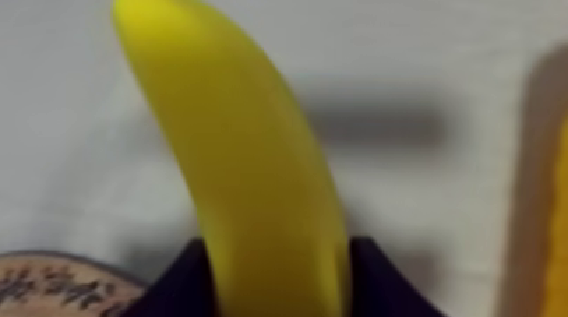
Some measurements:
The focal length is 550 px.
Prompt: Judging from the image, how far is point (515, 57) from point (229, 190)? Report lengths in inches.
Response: Roughly 10.3 in.

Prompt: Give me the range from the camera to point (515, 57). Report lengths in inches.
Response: It's 12.2 in away.

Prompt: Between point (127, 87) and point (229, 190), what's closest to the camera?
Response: Should be point (229, 190).

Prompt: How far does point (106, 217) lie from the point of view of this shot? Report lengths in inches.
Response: I'd say 12.0 in.

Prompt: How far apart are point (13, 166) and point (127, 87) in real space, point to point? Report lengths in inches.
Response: approx 3.6 in

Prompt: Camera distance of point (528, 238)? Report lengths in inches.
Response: Point (528, 238) sits about 11.3 in away.

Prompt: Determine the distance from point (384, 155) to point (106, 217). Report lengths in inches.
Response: 6.5 in

